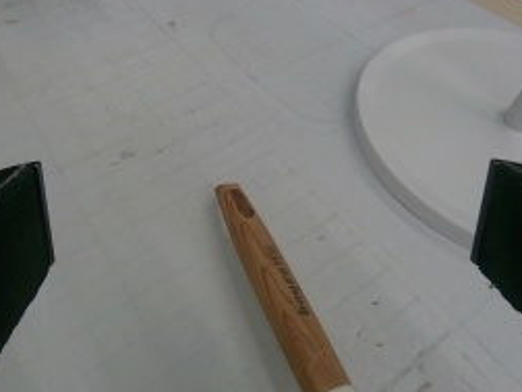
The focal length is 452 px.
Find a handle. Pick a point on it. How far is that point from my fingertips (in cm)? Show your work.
Where the fingertips would meet: at (248, 185), depth ~ 11.2 cm
Handle: at (282, 293), depth ~ 20.0 cm
Ahead = object depth - fingertip depth = 20.0 - 11.2 = 8.8 cm
Right of the fingertips ~ 2.2 cm
Down from the fingertips ~ 5.3 cm
Straight-line distance = sqrt(ahead**2 + right**2 + down**2) = sqrt(8.8**2 + 2.2**2 + 5.3**2) = 10.5 cm
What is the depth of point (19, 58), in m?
0.342
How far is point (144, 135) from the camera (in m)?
0.290
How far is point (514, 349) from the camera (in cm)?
20.2
